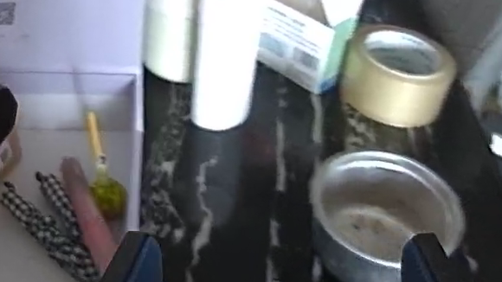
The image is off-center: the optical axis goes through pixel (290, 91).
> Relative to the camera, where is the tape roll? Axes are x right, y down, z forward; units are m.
(0.099, -0.020, 0.451)
